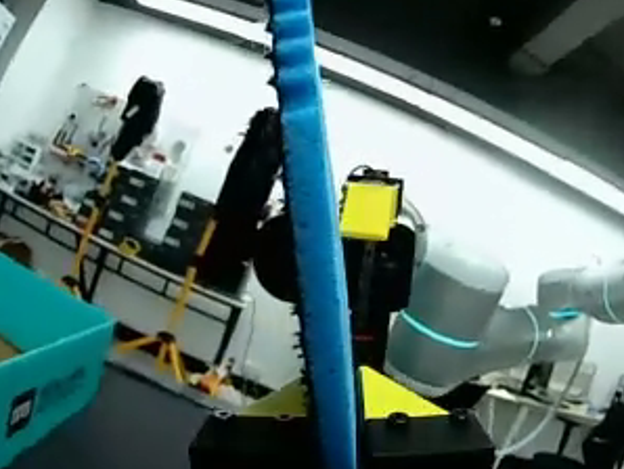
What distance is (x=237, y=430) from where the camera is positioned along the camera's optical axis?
84mm

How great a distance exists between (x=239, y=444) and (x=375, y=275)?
212mm

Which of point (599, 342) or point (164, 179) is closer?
point (164, 179)

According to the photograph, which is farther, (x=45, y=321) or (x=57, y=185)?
(x=57, y=185)

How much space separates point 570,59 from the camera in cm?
286.9

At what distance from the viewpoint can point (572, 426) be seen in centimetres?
273.0

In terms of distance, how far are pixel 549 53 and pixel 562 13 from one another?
18.47 inches

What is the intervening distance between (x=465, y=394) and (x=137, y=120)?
96.34 inches

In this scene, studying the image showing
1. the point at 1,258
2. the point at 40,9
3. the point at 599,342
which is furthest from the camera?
the point at 599,342

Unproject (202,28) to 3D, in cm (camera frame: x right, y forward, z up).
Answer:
(-92.8, 327.2, 166.9)

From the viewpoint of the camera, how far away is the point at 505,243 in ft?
10.72

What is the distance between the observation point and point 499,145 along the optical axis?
3.12 metres

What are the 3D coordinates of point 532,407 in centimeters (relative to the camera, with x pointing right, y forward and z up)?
(156.9, 275.3, -128.8)

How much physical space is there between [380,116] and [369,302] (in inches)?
125.53

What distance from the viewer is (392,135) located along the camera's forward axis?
327.8 cm

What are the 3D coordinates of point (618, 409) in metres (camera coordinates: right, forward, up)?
(2.173, 2.456, -1.324)

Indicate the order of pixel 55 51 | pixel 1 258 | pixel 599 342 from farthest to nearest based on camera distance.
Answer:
pixel 599 342
pixel 55 51
pixel 1 258

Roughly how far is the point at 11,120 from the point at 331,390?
375.6 centimetres

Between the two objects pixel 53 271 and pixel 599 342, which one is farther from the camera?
pixel 599 342

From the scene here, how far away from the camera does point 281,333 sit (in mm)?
3148

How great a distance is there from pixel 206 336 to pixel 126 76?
83.92 inches

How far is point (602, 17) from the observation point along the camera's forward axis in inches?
74.59

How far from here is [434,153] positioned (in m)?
3.29
